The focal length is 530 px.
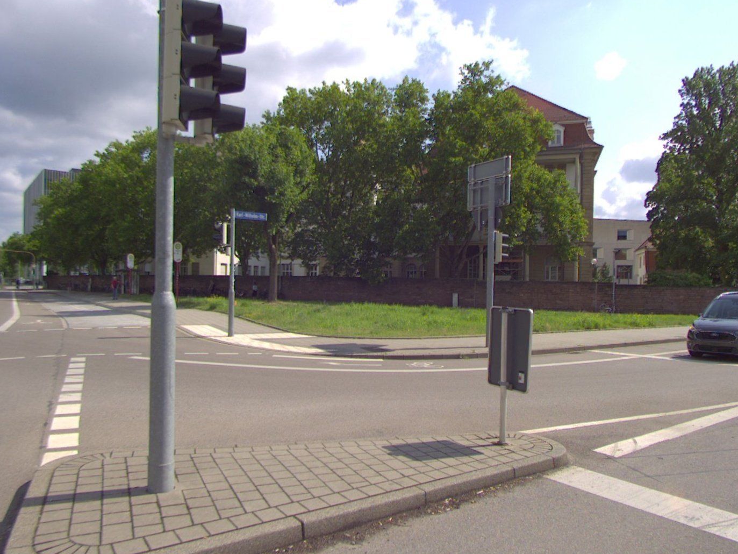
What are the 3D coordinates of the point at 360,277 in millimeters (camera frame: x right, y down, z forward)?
(-730, 60, 47482)

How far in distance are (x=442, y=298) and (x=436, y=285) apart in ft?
4.02

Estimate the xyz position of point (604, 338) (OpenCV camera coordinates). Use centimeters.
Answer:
(803, 200, 1830)

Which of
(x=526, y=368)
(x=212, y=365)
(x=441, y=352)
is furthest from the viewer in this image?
(x=441, y=352)

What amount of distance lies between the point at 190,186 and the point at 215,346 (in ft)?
129

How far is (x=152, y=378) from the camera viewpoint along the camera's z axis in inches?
332

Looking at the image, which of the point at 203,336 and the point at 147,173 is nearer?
the point at 203,336

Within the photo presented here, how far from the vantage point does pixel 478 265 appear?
54055 millimetres

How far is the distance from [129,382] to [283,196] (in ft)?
69.3

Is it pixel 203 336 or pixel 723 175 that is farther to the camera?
pixel 723 175

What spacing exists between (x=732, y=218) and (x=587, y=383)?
152 feet

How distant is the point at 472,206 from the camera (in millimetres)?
16038

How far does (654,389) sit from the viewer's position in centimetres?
895

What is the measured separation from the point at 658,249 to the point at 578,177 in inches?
1379

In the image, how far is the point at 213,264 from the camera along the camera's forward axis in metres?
74.7

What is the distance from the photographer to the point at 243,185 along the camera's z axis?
2785 cm

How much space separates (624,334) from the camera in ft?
64.8

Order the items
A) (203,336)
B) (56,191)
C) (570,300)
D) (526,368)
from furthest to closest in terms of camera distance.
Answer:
(56,191) > (570,300) > (203,336) > (526,368)

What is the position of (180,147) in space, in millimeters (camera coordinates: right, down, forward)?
(-1255, -828, 3550)

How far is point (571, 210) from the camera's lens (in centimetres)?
4465

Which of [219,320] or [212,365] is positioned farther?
[219,320]

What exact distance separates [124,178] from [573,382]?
55.4 metres

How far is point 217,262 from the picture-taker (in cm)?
7542
